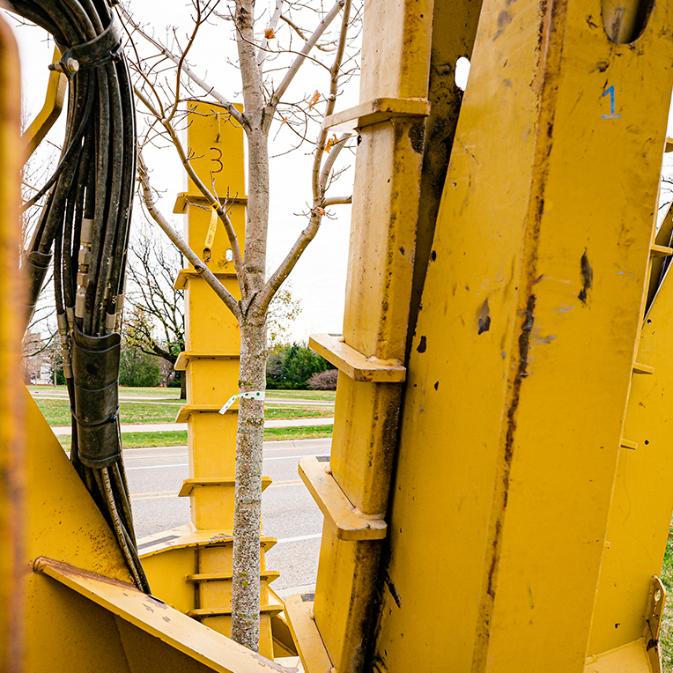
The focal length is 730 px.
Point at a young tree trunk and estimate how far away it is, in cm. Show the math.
Pixel: (247, 487)
Edges: (246, 644), (253, 312)
Span in pixels = sqrt((253 - 246)**2 + (644 - 312)**2) = 332 px
True span ~ 94.3 cm
Distance = focal length * true span / span in pixels = 730 * 94.3 / 332 = 207.3 cm
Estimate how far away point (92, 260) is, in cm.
151.1
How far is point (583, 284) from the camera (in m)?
1.165
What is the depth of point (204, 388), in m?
2.438
